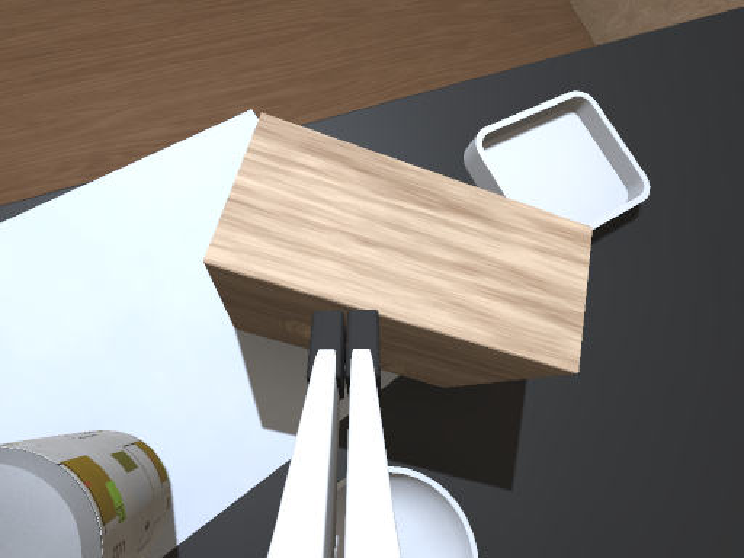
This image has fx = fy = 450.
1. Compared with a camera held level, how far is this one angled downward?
70°
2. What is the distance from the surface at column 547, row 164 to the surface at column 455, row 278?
23.0 centimeters
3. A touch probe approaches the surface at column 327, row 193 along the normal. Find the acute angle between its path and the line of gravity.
0°
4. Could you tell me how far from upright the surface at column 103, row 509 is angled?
0°
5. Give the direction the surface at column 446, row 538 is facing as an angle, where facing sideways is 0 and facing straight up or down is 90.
44°
